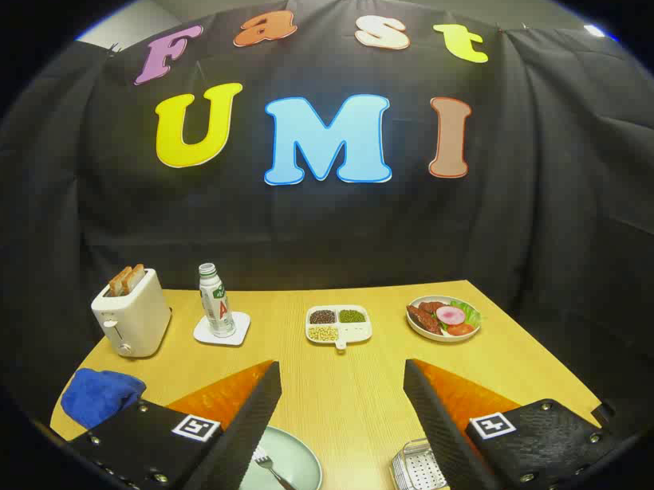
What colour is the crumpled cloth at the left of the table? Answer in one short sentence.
The cloth is blue.

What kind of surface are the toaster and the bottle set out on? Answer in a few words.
A light wooden tabletop

Which is closer: the point at (165, 151), the point at (241, 364)?
the point at (241, 364)

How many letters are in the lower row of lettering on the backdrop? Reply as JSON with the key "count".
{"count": 3}

